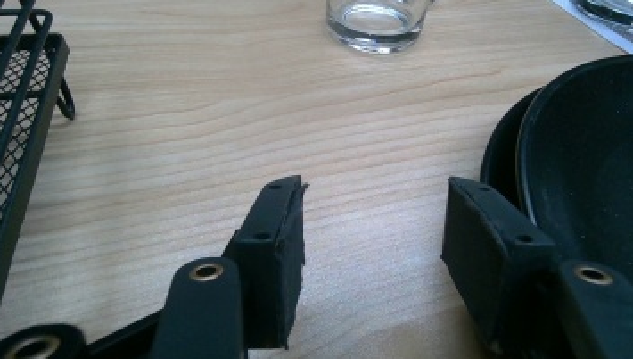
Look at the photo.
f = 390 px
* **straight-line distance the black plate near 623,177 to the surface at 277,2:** 22 centimetres.
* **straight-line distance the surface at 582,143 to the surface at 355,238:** 10 centimetres.
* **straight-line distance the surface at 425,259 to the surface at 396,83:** 10 centimetres.
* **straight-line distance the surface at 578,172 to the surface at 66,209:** 18 centimetres.
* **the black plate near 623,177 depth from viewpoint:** 14 centimetres.
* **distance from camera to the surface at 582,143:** 14 centimetres.
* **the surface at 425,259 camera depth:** 13 centimetres.
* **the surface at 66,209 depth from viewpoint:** 14 centimetres.
